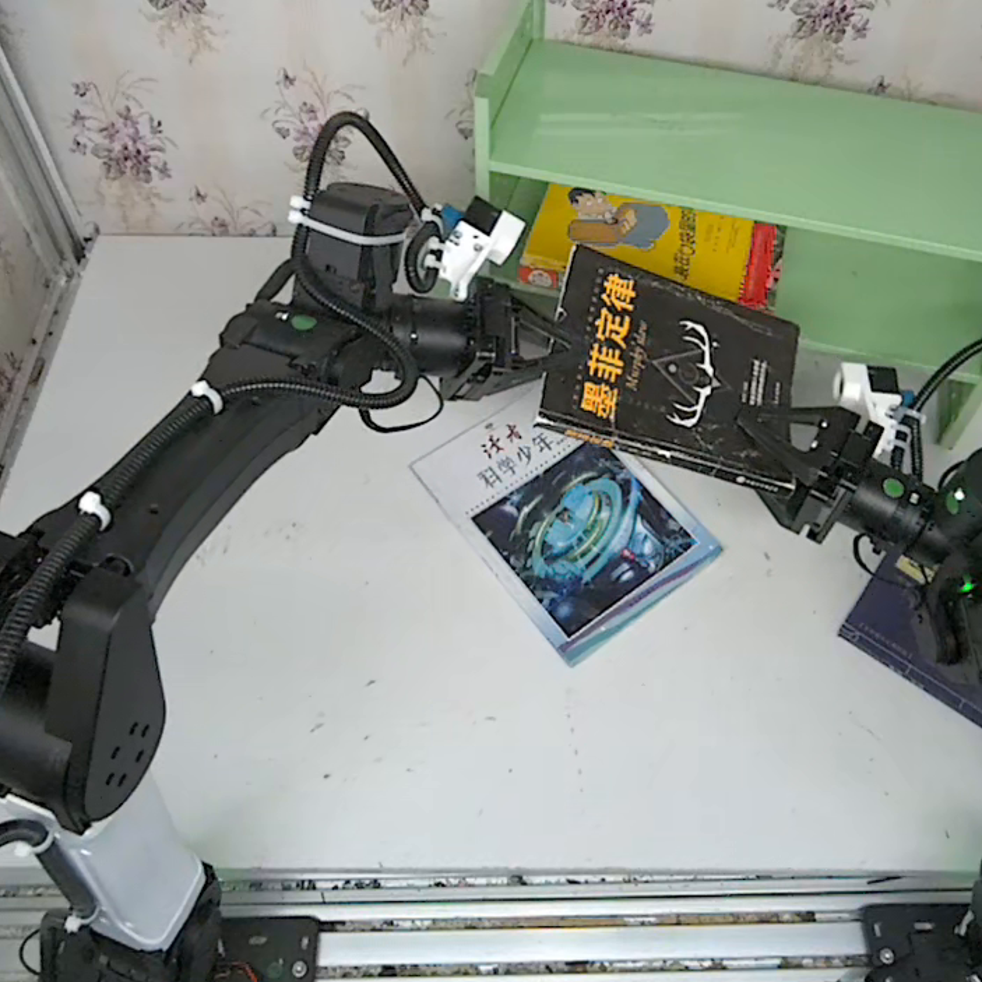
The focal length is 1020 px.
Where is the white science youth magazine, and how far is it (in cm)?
(591, 544), 96.9 cm
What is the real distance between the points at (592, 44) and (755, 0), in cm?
17.7
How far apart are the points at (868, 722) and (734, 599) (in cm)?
15.1
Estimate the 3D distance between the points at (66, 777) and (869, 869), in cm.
62.6
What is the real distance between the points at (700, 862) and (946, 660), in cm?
25.6
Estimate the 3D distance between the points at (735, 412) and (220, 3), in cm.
70.0
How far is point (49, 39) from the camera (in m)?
1.115
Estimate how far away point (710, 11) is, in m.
1.091
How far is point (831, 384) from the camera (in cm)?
87.2
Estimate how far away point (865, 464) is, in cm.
75.3
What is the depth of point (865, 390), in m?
0.828
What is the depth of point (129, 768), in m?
0.490
